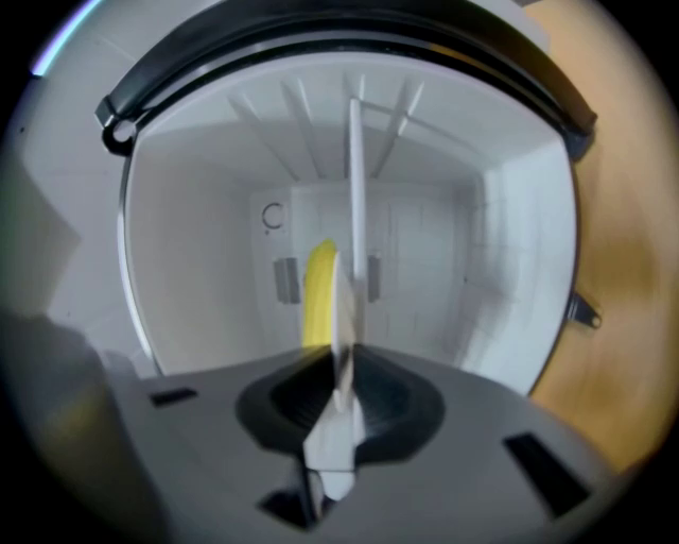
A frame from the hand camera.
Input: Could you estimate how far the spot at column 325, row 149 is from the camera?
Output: 14.7 cm
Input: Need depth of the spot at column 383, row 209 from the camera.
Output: 24.9 cm
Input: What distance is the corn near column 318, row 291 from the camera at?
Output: 14.0 cm
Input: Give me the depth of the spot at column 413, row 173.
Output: 20.1 cm
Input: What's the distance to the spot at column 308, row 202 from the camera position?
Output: 25.2 cm
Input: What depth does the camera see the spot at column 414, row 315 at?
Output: 28.4 cm
